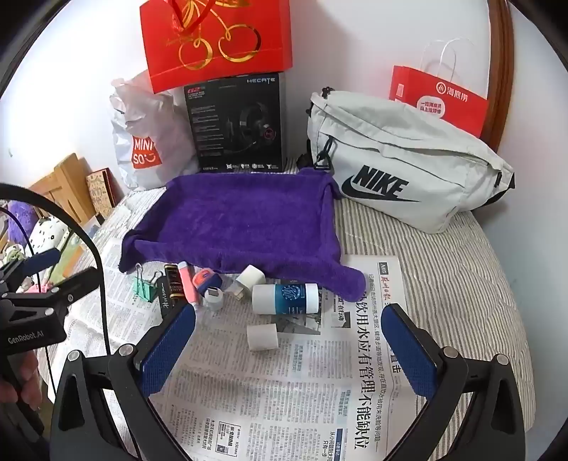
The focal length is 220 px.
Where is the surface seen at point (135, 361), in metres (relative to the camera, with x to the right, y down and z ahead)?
(-0.055, 0.043, 0.055)

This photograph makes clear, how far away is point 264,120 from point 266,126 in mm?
15

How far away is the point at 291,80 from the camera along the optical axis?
0.407m

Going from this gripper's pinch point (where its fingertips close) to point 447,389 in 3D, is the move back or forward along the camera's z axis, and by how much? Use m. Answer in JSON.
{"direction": "back", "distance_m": 0.088}

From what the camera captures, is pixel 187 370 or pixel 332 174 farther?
pixel 332 174

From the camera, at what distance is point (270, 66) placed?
30.6 cm

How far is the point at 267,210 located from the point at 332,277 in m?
0.185

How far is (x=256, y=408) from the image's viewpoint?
0.172m

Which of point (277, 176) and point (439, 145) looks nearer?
point (439, 145)

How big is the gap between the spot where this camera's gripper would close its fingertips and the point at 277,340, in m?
0.132

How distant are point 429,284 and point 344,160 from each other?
0.246 meters

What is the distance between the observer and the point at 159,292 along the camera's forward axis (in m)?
0.265

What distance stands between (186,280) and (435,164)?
421 millimetres

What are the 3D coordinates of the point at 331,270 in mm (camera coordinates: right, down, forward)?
(51, 36, 259)

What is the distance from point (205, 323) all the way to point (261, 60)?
1.444 ft

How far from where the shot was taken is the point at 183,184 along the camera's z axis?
0.431 m

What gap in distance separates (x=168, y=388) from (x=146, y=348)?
0.631 feet

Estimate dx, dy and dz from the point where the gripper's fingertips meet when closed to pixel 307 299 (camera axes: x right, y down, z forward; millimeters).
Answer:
(20, 30, 106)

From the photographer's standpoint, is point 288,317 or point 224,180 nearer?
point 288,317

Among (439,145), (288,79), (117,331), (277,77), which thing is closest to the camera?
(117,331)

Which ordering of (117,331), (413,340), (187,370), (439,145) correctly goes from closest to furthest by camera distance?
(413,340), (187,370), (117,331), (439,145)

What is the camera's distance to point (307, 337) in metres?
0.234

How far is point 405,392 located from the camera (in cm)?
17.0

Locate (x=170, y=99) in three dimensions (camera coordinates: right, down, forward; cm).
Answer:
(-28.7, -34.4, 39.3)

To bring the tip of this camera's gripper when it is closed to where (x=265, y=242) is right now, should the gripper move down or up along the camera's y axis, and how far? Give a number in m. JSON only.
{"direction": "up", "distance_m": 0.032}

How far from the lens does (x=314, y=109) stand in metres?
0.345

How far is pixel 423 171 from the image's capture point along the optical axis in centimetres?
29.0
